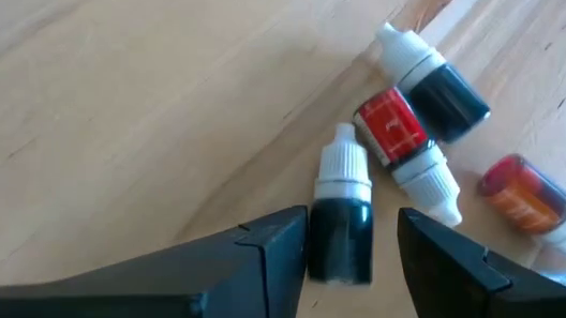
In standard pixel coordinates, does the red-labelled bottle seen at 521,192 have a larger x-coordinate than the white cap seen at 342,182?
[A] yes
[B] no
[A]
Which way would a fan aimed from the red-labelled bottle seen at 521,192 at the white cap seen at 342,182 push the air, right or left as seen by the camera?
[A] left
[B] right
[A]
